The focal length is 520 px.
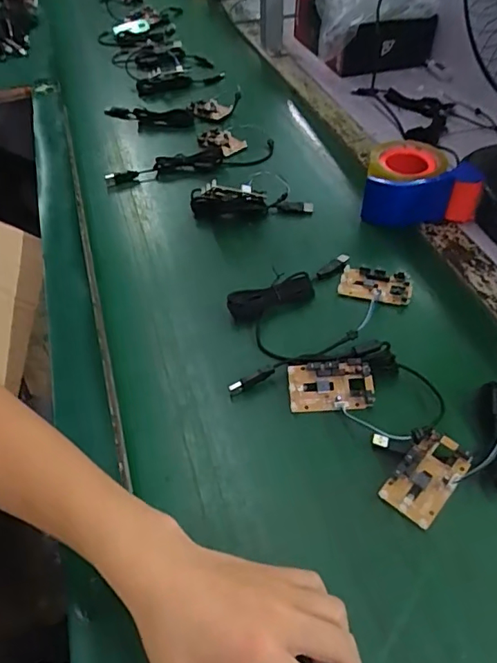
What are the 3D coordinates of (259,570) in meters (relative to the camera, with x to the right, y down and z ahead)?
(0.007, 0.159, 0.342)

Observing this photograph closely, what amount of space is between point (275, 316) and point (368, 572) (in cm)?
27.5

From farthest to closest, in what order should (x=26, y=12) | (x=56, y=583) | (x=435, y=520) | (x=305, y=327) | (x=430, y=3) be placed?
(x=26, y=12) > (x=430, y=3) > (x=56, y=583) > (x=305, y=327) > (x=435, y=520)

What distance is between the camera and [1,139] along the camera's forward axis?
114.0 centimetres

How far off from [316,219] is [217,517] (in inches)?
17.17

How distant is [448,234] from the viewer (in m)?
0.668

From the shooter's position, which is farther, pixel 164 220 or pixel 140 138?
pixel 140 138

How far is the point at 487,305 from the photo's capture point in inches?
22.90

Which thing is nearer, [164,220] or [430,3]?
[164,220]

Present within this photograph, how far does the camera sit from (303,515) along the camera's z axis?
0.416 m

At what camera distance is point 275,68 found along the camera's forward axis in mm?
1093

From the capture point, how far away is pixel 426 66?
1081mm

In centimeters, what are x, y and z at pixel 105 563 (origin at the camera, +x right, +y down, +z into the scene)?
(-9.0, 14.5, 32.1)

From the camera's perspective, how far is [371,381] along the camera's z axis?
0.492 m

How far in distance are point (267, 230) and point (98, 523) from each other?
0.465 meters

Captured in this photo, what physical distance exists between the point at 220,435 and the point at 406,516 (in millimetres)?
172

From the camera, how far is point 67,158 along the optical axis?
2.638 feet

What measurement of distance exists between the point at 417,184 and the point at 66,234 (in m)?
0.458

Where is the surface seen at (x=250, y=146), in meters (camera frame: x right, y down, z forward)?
(0.003, -0.302, 0.843)

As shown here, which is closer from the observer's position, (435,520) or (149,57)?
(435,520)

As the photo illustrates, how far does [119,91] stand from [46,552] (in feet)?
2.785

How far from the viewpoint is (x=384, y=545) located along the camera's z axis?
1.322 feet

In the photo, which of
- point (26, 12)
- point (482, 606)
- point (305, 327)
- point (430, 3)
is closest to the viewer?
point (482, 606)
